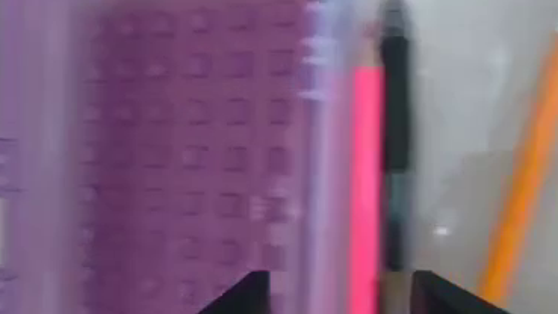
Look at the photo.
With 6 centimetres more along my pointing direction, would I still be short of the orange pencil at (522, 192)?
no
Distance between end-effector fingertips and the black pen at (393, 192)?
4.1 centimetres
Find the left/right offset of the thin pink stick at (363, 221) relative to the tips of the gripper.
0.8 centimetres to the right
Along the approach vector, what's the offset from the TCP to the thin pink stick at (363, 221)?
3.3 centimetres
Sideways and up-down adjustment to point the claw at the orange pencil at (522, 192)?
5.0 centimetres to the right / 1.5 centimetres up
